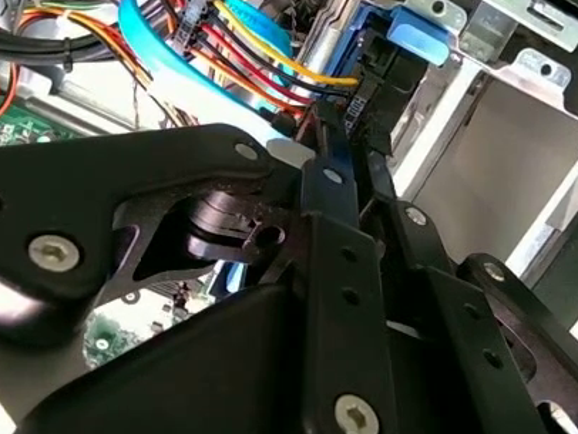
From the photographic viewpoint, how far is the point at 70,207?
0.256ft

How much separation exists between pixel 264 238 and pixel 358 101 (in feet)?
0.23

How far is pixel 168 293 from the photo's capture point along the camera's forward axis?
0.35 m

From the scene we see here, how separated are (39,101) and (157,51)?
202 mm

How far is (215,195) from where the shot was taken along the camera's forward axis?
0.11m

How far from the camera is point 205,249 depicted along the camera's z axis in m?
0.11

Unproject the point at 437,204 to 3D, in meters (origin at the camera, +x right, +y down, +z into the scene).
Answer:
(0.080, -0.007, 0.301)

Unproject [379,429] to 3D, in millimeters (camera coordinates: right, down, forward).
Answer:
(10, 24, 66)

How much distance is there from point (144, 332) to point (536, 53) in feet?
0.96

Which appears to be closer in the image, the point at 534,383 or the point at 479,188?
the point at 534,383

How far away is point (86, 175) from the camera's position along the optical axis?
85mm

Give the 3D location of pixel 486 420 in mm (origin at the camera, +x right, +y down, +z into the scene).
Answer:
(26, 26, 73)

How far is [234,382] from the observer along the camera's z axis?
0.235 ft

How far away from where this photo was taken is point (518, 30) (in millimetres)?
157

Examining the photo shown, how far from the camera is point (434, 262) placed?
0.369 ft

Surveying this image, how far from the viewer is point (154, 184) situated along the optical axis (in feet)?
0.30

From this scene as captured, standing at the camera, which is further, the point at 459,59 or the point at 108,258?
the point at 459,59

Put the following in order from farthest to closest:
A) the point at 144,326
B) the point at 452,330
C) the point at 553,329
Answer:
the point at 144,326 > the point at 553,329 > the point at 452,330

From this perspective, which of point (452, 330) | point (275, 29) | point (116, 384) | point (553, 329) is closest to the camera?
point (116, 384)

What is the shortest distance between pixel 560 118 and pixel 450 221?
3.67 inches

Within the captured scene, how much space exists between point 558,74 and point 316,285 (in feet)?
0.38

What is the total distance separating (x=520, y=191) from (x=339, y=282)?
0.473 feet

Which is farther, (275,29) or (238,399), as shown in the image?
(275,29)
